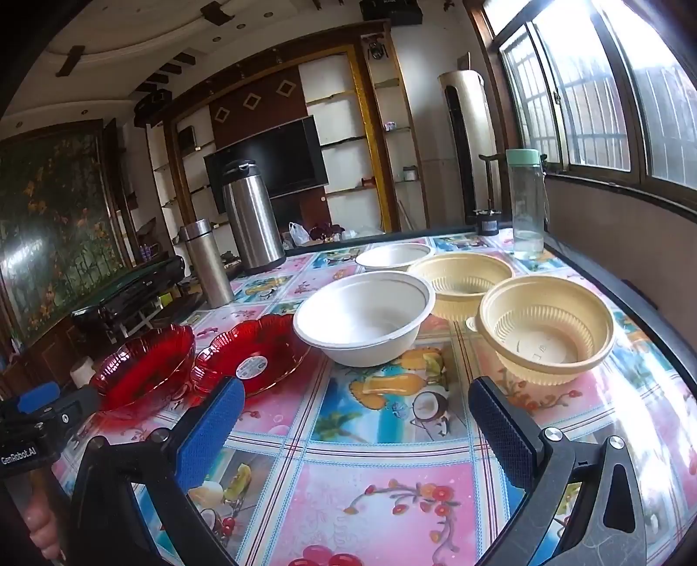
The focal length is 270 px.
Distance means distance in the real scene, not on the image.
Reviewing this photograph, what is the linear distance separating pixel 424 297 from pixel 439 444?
15.7 cm

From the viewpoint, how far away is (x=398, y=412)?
8.43 inches

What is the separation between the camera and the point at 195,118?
2.123 meters

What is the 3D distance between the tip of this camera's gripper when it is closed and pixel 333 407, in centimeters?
12.4

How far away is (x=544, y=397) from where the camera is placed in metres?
0.180

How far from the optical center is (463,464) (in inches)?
6.08

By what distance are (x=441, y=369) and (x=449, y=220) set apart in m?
2.300

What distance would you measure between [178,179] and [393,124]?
8.007 feet

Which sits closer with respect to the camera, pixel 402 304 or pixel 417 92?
pixel 402 304

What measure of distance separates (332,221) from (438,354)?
8.171ft

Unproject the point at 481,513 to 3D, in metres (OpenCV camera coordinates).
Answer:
(0.080, 0.137, 0.115)

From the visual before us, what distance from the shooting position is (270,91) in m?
1.970

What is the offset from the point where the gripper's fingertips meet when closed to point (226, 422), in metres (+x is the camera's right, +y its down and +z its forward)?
(-0.051, 0.011, -0.042)

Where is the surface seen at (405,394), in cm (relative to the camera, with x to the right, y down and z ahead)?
(4.6, 8.7, 23.2)

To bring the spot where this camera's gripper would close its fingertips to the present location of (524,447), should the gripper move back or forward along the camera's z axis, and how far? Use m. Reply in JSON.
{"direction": "back", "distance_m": 0.070}

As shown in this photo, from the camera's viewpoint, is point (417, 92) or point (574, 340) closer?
point (574, 340)

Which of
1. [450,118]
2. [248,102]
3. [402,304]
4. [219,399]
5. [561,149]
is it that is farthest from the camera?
[248,102]

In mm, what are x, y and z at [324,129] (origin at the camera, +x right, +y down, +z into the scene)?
(-296, -1602, 2155)

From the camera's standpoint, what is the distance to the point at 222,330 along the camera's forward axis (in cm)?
42.1

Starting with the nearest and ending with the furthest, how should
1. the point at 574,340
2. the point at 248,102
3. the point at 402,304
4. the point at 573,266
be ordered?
1. the point at 574,340
2. the point at 402,304
3. the point at 573,266
4. the point at 248,102

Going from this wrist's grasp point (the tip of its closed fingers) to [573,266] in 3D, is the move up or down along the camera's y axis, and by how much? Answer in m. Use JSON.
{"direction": "up", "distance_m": 0.097}

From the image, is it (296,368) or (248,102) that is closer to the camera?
(296,368)

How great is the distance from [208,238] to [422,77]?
2.359 metres

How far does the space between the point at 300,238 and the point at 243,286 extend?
1.992 m

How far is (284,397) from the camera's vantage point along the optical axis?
25.5 centimetres

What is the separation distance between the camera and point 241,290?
0.590m

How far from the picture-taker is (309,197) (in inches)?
97.13
